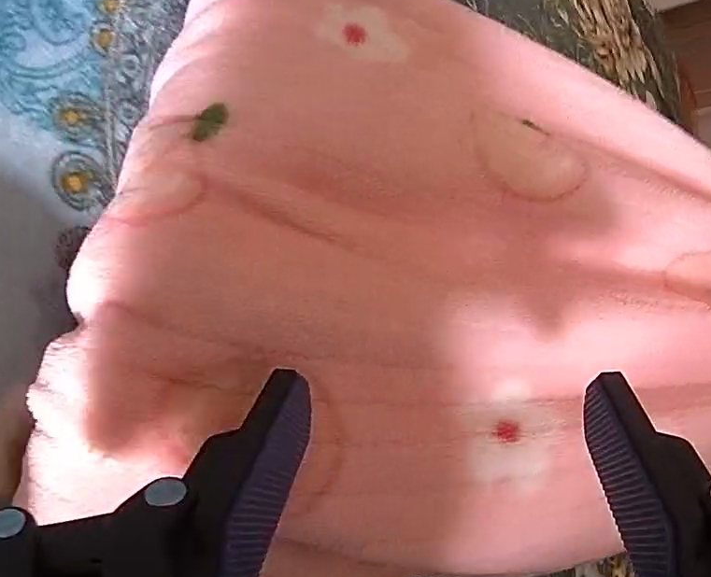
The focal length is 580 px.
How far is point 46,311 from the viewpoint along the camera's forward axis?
0.581ft

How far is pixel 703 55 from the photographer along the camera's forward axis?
238.9 cm

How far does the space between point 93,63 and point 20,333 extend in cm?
10.8

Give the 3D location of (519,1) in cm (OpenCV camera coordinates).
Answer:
(15.8, -28.7, 50.3)

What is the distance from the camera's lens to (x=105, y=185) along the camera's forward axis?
0.200 m

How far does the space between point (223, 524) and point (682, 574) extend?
0.063m

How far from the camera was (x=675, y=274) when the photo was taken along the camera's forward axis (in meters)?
0.184

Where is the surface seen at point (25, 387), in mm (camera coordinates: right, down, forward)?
(-111, 35, 167)

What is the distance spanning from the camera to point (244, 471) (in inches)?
3.40

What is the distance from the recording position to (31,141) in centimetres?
17.8

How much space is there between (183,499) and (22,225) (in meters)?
0.140

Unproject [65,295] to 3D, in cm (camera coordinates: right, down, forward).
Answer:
(-10.2, 0.5, 18.3)

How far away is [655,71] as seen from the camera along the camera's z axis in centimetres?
97.6

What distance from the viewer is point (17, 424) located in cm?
16.2

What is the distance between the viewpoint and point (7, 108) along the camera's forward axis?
0.560 ft

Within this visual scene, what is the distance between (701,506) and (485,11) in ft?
1.555
